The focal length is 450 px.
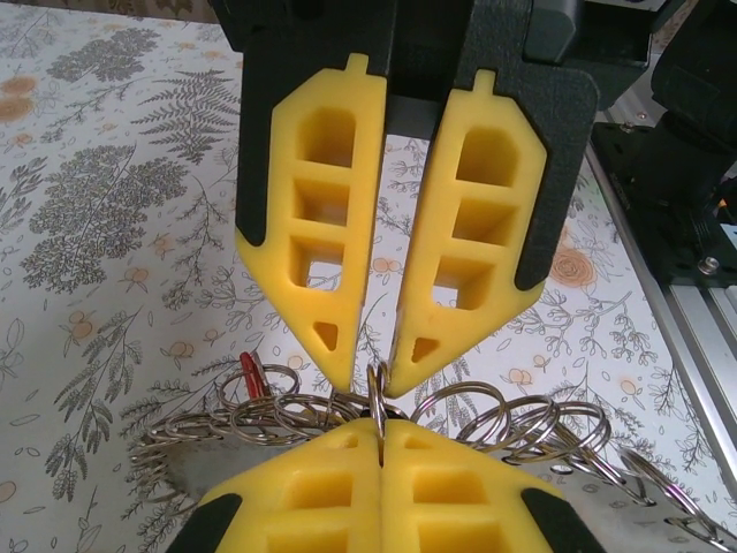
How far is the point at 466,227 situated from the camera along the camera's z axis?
9.2cm

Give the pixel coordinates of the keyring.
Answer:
(377, 403)

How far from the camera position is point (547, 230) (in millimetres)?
83

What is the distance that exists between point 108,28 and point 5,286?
378 millimetres

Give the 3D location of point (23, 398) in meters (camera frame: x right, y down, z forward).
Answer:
(-0.188, 0.065, 0.239)

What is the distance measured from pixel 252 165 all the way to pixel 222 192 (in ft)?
0.948

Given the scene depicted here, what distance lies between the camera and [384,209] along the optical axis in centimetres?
35.5

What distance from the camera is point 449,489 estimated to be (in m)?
0.073

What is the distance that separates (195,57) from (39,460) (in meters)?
0.424

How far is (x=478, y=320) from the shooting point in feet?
0.287

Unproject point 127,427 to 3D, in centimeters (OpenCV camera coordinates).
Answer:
(-12.9, 7.9, 23.4)

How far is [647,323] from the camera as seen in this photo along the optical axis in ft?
0.997

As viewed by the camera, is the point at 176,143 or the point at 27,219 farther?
the point at 176,143

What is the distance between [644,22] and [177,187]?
1.092 ft

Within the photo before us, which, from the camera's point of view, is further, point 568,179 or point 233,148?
point 233,148

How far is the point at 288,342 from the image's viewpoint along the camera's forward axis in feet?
0.897

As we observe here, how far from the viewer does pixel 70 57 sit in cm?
46.4

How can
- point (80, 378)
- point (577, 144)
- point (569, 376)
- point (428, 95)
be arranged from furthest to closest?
1. point (569, 376)
2. point (80, 378)
3. point (428, 95)
4. point (577, 144)
